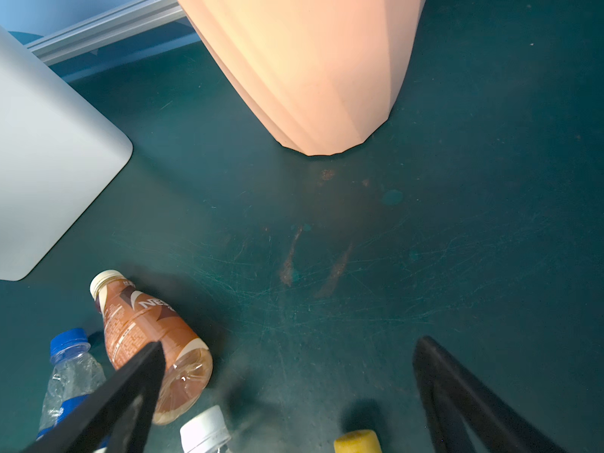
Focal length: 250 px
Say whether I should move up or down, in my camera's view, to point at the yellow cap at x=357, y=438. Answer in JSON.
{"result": "down"}
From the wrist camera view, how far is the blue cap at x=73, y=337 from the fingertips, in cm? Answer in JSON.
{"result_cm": 28.1}
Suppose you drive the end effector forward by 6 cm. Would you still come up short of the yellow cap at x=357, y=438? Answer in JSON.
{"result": false}
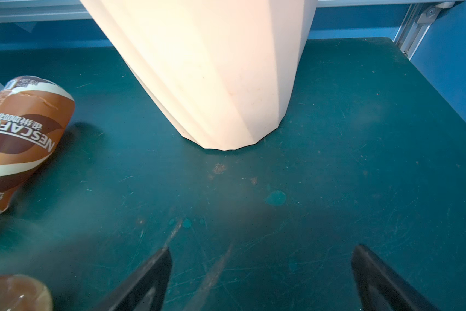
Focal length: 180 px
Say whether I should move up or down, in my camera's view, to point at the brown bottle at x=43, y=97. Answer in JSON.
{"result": "up"}
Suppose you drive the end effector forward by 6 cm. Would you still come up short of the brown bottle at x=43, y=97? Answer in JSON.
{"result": true}
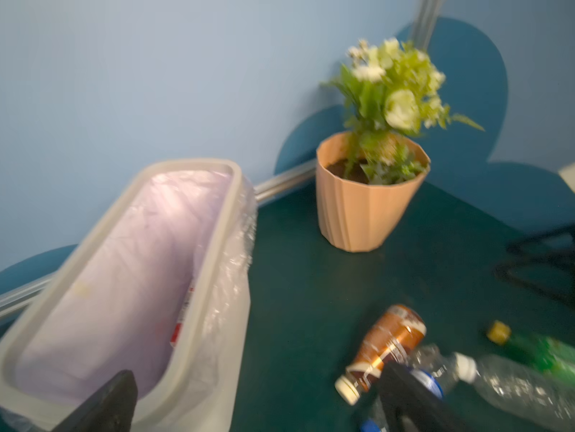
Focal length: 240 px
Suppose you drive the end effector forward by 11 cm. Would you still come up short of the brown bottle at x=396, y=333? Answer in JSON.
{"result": true}
